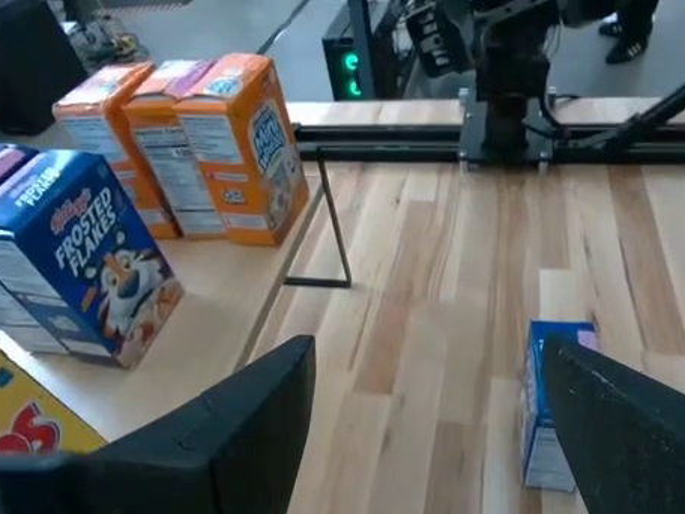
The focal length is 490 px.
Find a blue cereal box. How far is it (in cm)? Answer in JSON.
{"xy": [54, 233], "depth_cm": 25.4}
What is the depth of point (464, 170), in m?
0.682
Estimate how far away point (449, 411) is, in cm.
43.1
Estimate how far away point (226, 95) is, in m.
0.307
